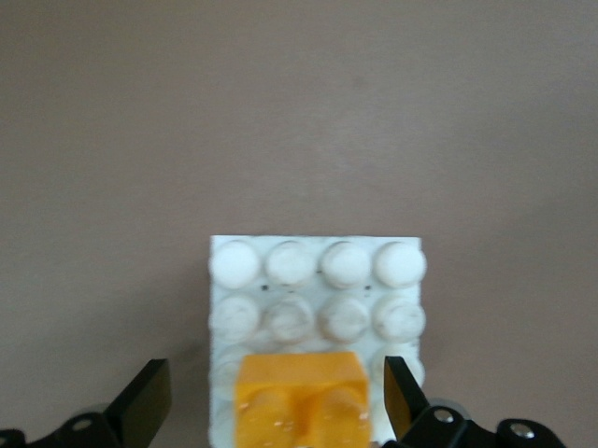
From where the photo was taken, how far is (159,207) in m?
0.22

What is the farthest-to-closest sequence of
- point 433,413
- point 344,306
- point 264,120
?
point 264,120
point 344,306
point 433,413

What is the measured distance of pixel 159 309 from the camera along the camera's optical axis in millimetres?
222

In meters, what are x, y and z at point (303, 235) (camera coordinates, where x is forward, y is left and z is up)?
(0.226, -0.001, -0.005)

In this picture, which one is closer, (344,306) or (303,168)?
(344,306)

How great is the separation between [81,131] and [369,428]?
0.758 feet

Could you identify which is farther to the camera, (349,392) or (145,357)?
(145,357)

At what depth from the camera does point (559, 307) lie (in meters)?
0.23

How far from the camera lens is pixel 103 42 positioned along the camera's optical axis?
221mm

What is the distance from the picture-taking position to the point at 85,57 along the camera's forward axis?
0.22 m

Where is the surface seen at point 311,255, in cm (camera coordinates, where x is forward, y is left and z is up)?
(20.7, -0.6, -1.6)

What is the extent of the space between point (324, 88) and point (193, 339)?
177 millimetres

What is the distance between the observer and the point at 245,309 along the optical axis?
203mm

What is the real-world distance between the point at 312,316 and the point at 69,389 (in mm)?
156

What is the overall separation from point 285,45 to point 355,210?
4.45 inches

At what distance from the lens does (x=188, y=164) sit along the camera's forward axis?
8.78 inches

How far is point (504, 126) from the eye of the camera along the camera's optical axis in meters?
0.23

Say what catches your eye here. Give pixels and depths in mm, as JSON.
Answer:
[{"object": "yellow block", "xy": [299, 404], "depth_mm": 165}]
